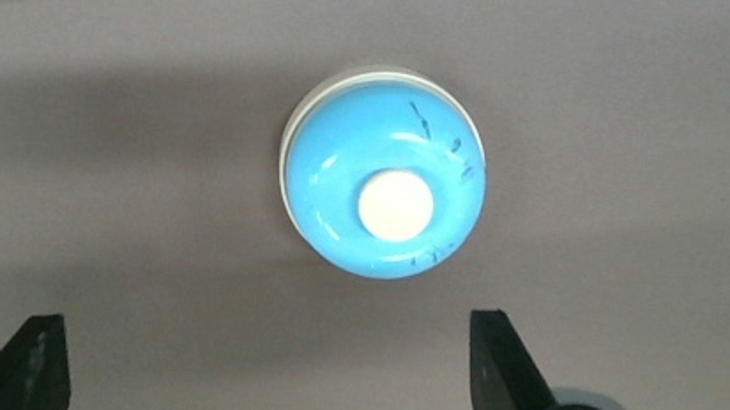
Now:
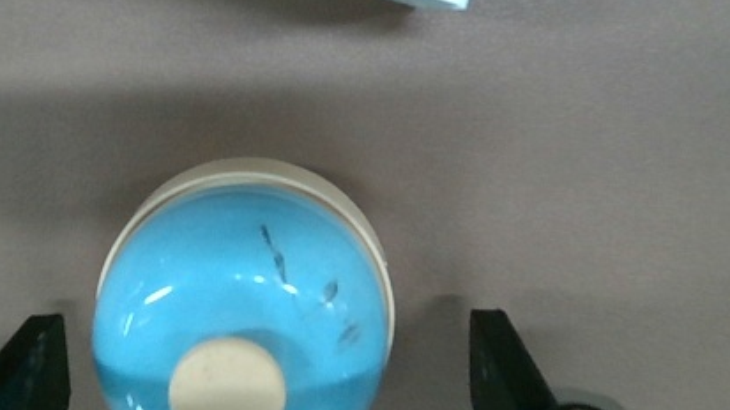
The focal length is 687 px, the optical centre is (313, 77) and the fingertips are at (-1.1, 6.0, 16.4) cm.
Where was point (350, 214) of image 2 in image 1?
[457, 103]
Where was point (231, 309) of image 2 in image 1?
[394, 154]
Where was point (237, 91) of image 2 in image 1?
[375, 17]
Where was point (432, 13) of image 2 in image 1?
out of view
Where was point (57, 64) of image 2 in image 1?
out of view
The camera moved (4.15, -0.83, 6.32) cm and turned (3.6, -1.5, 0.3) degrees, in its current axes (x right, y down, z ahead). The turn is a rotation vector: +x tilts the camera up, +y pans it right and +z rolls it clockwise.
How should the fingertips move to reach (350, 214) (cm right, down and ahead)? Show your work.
Same point in image 1: (457, 103)
Lens distortion: small
Without the rotation = (457, 103) rotated by (-3.6, 1.5, -0.3) degrees = (477, 146)
Parallax in x = 477 - 350 = 127 px
Pixels from centre = 477 - 313 = 164 px
Depth = (focal length × move right - pixels from centre × move ahead) / parallax = (687 × 4.15 - 164 × 6.32) / 127 = (2851.05 - 1036.48) / 127 = 1814.57 / 127 = 14.3 cm
Right of the camera = (x - centre x) × depth / focal length = (350 - 313) × 14.3 / 687 = 0.8 cm
Down from the camera = (y - centre y) × depth / focal length = (214 - 77) × 14.3 / 687 = 2.9 cm
Offset = (right, down, depth) - fingertips = (0.8, 2.9, 14.3) - (-1.1, 6.0, 16.4) = (1.9, -3.1, -2.1) cm
Between the fingers? no
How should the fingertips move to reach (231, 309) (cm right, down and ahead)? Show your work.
Same point in image 1: (394, 154)
Lens distortion: small
Without the rotation = (394, 154) rotated by (-3.6, 1.5, -0.3) degrees = (414, 198)
Parallax in x = 414 - 231 = 183 px
Pixels from centre = 414 - 313 = 101 px
Depth = (focal length × move right - pixels from centre × move ahead) / parallax = (687 × 4.15 - 101 × 6.32) / 183 = (2851.05 - 638.32) / 183 = 2212.73 / 183 = 12.1 cm
Right of the camera = (x - centre x) × depth / focal length = (231 - 313) × 12.1 / 687 = -1.4 cm
Down from the camera = (y - centre y) × depth / focal length = (309 - 77) × 12.1 / 687 = 4.1 cm
Offset = (right, down, depth) - fingertips = (-1.4, 4.1, 12.1) - (-1.1, 6.0, 16.4) = (-0.3, -1.9, -4.3) cm
Between the fingers? no
